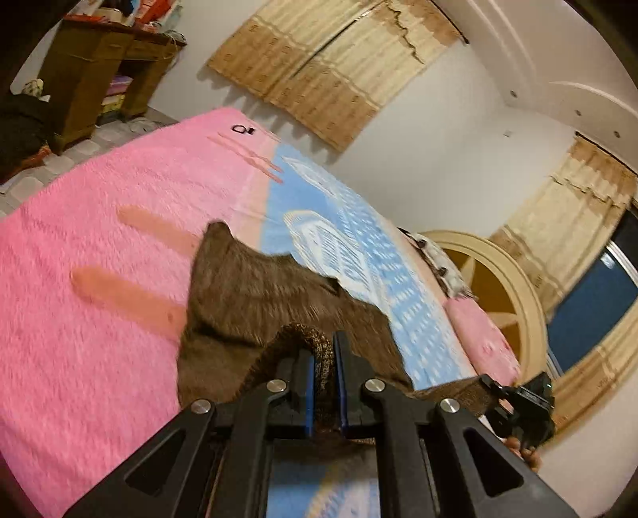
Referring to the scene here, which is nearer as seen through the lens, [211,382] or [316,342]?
[316,342]

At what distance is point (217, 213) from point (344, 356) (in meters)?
0.325

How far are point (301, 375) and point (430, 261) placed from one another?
158.2 cm

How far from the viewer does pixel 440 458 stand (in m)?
0.052

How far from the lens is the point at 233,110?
37.32 inches

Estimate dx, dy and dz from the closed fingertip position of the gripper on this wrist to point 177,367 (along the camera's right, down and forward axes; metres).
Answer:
(-0.120, 0.041, 0.039)

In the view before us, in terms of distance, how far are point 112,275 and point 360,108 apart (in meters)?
2.142

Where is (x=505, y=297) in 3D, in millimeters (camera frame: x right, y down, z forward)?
(1182, 140, 1255)

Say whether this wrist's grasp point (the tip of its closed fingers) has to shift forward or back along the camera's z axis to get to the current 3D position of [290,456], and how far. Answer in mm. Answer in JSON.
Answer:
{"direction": "forward", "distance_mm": 53}

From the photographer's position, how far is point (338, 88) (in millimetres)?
1551

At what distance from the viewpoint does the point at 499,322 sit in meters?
1.236

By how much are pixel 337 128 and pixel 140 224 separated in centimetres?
200.0

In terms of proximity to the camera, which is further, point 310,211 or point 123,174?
point 310,211

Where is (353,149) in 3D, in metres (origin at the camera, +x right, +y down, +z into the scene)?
(0.290, -1.134, 1.991)

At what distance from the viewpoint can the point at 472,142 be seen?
1920mm

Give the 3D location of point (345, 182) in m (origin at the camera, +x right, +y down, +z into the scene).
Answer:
(0.227, -0.884, 2.210)

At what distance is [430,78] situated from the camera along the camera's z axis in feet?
5.015

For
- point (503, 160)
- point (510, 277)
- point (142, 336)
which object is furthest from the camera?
point (503, 160)

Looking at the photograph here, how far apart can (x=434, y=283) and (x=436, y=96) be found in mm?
1818

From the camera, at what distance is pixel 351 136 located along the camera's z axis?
1.869m

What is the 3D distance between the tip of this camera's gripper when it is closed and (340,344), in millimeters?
29

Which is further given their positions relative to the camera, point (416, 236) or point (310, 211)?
point (416, 236)

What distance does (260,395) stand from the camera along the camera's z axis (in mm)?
71

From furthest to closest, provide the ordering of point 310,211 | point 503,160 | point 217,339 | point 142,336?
point 503,160
point 310,211
point 217,339
point 142,336

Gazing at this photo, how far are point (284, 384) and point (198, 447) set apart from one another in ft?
0.122

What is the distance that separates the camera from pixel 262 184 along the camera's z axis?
1.808ft

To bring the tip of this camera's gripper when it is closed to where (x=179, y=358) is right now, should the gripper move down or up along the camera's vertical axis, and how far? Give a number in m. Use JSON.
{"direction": "down", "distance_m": 0.036}
